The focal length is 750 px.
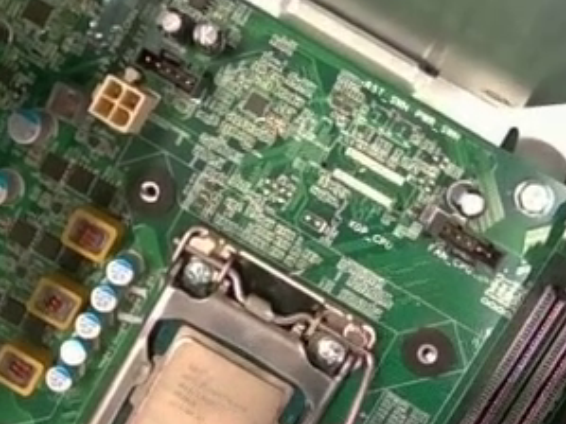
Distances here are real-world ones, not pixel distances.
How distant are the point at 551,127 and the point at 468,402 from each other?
0.220ft

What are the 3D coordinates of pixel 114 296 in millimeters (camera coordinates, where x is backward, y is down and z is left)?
(-171, 19, 38)

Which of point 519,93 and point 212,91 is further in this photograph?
point 212,91

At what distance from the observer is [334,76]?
0.17 m

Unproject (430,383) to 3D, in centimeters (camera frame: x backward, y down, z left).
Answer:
(-17.6, 4.0, -3.4)

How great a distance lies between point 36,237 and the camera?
6.93 inches

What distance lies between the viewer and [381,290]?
0.17 metres

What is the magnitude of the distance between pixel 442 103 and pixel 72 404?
4.45 inches

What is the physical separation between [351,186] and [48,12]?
3.17 inches

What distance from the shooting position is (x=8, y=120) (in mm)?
165

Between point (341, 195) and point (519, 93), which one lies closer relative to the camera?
point (519, 93)

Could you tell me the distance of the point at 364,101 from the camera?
0.558ft

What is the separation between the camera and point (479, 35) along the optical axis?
11.9cm

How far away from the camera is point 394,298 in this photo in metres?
0.17

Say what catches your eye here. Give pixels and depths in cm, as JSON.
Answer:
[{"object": "green motherboard", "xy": [290, 127], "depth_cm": 17.1}]

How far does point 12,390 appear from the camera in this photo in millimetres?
181

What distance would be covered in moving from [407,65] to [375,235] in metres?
0.04
